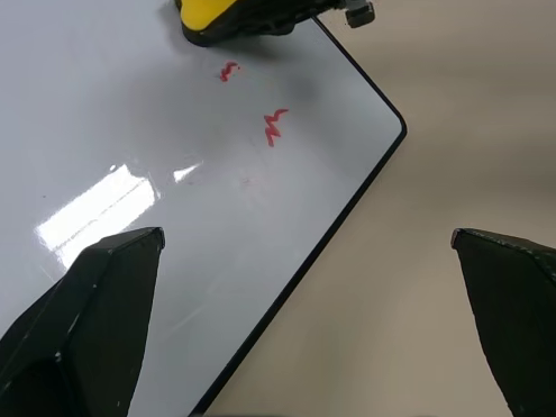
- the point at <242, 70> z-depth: 25.1 cm.
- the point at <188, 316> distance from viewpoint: 18.5 cm.
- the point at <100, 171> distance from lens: 18.7 cm.
